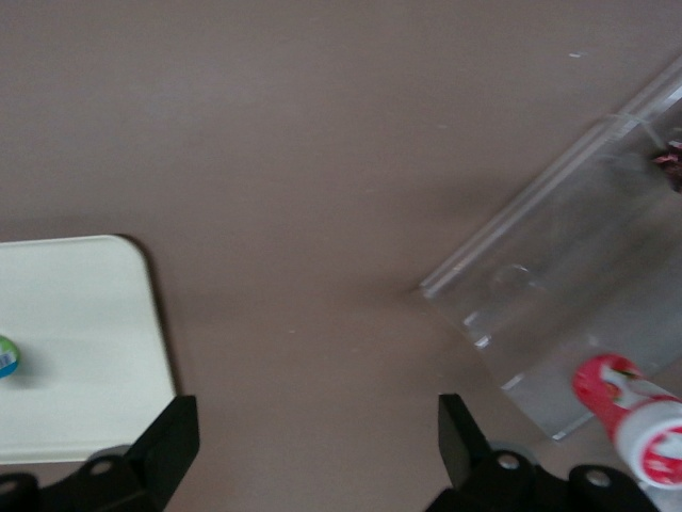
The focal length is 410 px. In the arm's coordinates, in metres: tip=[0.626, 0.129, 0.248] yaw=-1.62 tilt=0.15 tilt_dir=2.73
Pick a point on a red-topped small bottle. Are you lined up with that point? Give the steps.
Red-topped small bottle: pixel (639, 421)
Where the gripper would land: (350, 242)
Gap right in the image ≈ 0.191 m
Gap up in the image ≈ -0.082 m
Image right, in the arm's axes = (cos(yaw), sin(yaw)) = (cos(-1.62), sin(-1.62)) = (-0.049, -0.999)
Image up, in the arm's axes = (-sin(yaw), cos(yaw)) = (0.999, -0.049)
Move = gap right * image right + gap up * image up = 0.191 * (-0.049, -0.999) + (-0.082) * (0.999, -0.049) = (-0.091, -0.187) m
Goal = tip + move = (0.626, 0.129) + (-0.091, -0.187) = (0.535, -0.058) m
Distance to move = sqrt((-0.091)^2 + (-0.187)^2) = 0.208 m
Lined up (within 0.02 m)? 0.208 >= 0.02, so no
